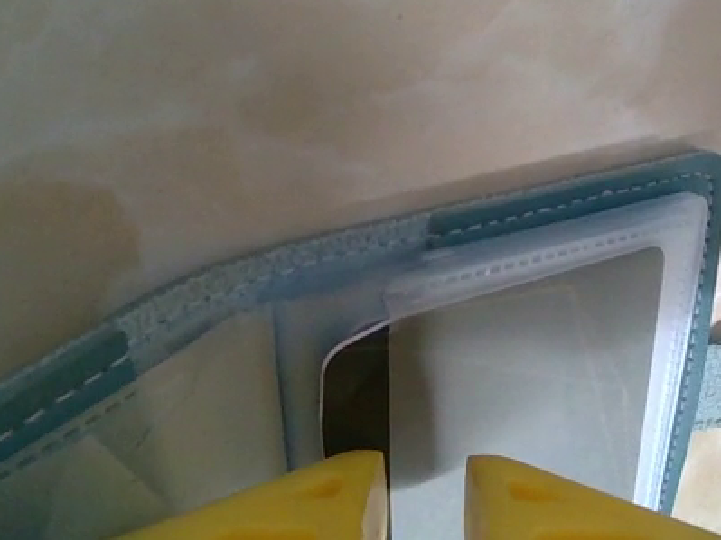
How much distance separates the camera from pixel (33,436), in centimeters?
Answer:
8.0 centimeters
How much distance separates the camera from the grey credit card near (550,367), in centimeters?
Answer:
10.9 centimeters
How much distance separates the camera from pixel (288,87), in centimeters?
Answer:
7.9 centimeters
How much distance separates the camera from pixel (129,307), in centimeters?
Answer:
8.2 centimeters
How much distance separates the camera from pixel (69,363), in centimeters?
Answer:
7.9 centimeters
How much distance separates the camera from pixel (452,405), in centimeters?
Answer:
10.2 centimeters
